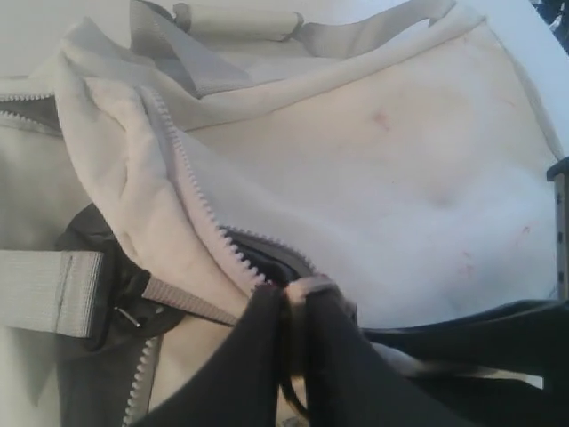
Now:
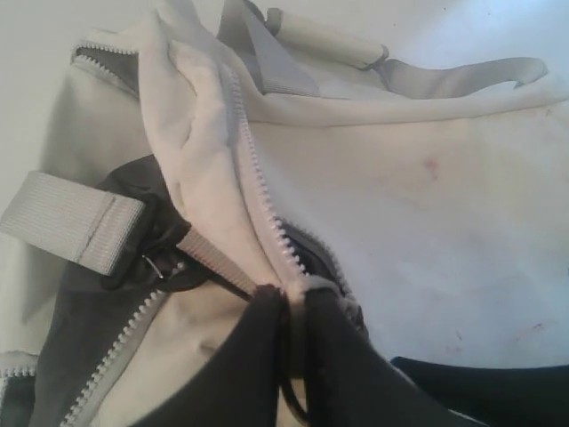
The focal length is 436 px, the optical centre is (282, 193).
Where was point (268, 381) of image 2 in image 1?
on the gripper
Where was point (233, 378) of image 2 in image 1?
on the gripper
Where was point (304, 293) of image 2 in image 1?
on the gripper
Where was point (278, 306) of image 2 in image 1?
on the gripper
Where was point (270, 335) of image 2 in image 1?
on the gripper
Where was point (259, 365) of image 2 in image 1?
on the gripper
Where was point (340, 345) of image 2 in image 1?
on the gripper
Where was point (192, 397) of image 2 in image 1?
on the gripper
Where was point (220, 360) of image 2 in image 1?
on the gripper
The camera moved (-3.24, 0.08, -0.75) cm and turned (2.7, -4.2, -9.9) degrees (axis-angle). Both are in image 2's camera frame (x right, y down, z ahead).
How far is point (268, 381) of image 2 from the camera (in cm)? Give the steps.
In image 1: it moves with the camera, so can't triangulate
Depth ≈ 7.5 cm
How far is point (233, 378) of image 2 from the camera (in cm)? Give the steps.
In image 1: it moves with the camera, so can't triangulate
Depth ≈ 7.3 cm
